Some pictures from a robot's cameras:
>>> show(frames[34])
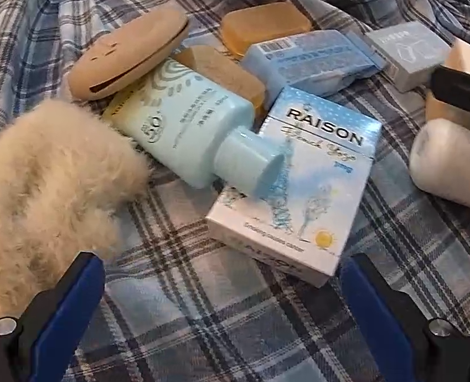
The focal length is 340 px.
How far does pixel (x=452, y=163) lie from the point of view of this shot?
14.3 cm
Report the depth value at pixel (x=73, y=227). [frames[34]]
12.2 cm
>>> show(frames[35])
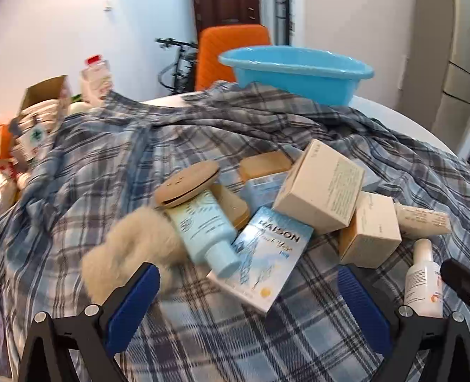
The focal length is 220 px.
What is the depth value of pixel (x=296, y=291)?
16.5 cm
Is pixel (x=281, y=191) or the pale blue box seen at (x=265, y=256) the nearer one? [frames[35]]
the pale blue box seen at (x=265, y=256)
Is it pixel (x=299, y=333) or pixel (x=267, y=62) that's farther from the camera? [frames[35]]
pixel (x=267, y=62)
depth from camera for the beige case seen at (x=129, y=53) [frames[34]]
15.9 cm
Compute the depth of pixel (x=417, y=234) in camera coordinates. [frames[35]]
15.0 cm
